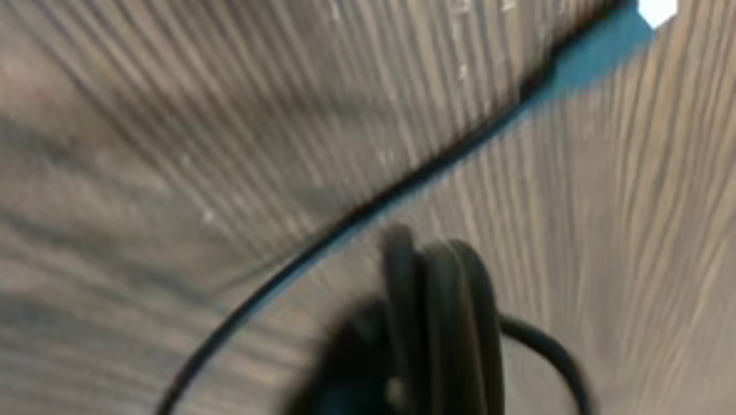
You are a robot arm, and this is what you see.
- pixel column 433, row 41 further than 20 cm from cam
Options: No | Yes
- No
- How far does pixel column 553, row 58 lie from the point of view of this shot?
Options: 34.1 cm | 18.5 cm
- 18.5 cm
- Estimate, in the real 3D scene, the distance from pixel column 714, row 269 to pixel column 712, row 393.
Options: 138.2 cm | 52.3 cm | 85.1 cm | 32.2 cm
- 32.2 cm
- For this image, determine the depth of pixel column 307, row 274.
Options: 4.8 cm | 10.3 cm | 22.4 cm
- 22.4 cm
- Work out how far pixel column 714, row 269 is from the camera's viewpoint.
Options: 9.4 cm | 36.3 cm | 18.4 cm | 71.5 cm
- 36.3 cm
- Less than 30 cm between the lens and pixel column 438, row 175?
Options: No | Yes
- Yes
